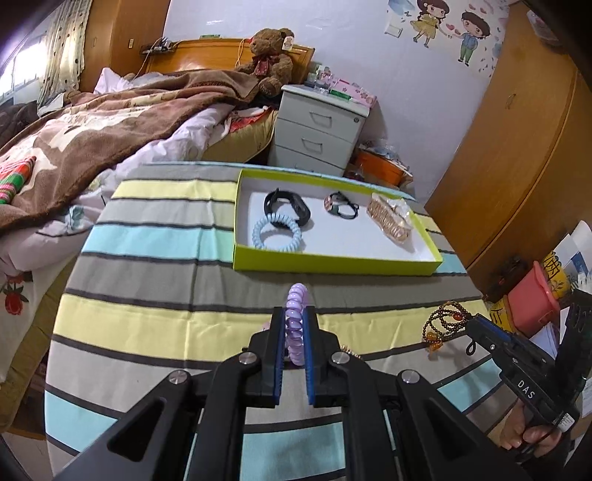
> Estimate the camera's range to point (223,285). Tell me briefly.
It's about 20.7cm away.
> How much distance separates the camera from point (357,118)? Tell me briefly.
Somewhere near 82.1cm.
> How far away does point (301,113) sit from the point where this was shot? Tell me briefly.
Estimated at 87.8cm.
